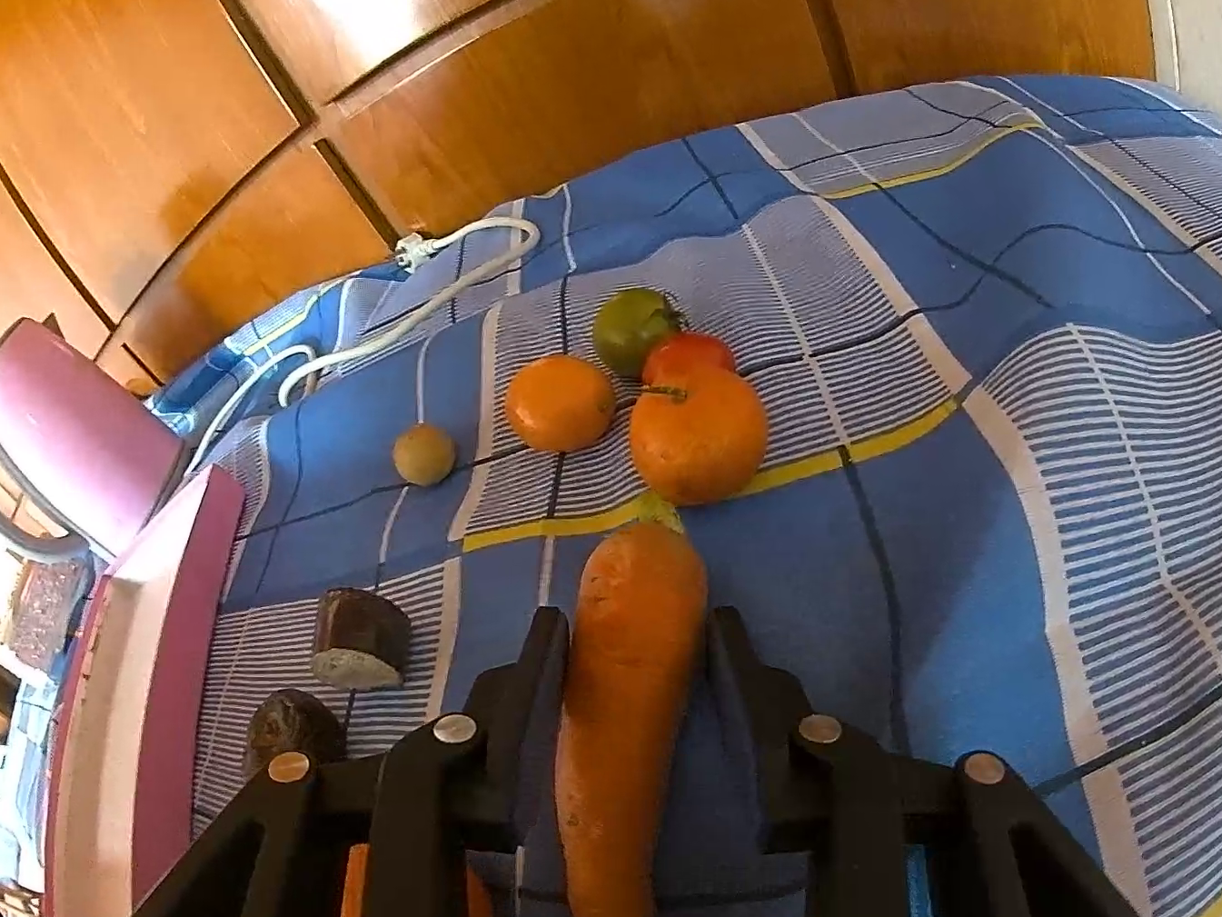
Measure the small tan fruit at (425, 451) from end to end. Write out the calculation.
Real size ≈ 2.5 cm
Opposite edges: (417, 486), (432, 425)
Size in pixels = √((432 − 417)² + (486 − 425)²) = 63 px
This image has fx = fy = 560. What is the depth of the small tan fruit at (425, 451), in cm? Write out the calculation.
Distance from the camera = focal length × real size / size in pixels = 560 × 2.5 / 63 = 22.2 cm
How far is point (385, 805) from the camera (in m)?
0.059
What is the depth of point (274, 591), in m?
0.220
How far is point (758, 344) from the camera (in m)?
0.196
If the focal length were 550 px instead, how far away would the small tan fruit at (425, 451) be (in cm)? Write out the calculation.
Distance from the camera = focal length × real size / size in pixels = 550 × 2.5 / 63 = 21.8 cm
